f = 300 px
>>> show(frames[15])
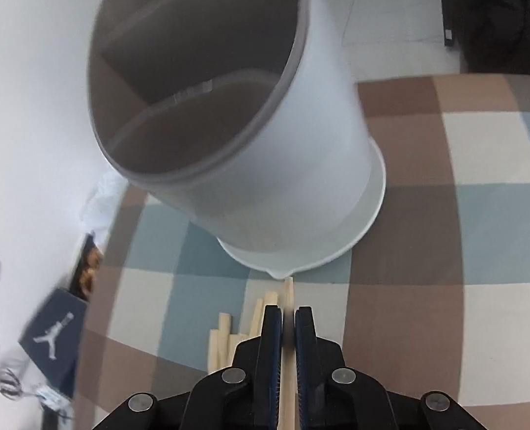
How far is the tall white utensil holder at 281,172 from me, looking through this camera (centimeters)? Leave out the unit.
10.6
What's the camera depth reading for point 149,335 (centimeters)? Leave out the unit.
19.6
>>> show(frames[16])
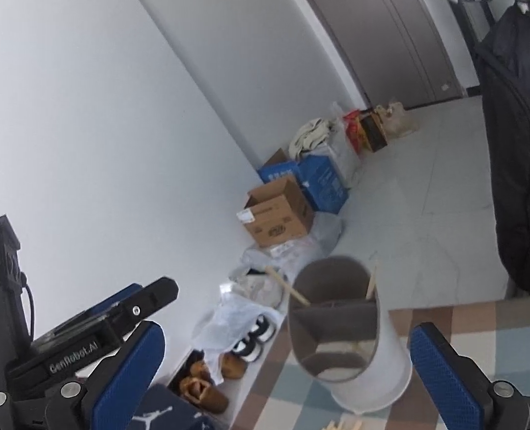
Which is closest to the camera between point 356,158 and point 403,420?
point 403,420
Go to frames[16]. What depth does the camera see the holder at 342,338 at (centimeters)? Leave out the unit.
32.9
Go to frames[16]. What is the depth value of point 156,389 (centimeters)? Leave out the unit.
96.3
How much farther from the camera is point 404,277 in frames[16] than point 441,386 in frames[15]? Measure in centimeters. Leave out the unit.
85.1
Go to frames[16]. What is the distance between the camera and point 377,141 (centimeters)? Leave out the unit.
186.2
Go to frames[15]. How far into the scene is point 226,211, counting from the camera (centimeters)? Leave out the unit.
11.9
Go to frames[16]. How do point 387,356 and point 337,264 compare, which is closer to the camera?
point 387,356
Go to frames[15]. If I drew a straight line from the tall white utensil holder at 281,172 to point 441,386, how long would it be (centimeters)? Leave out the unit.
12.2
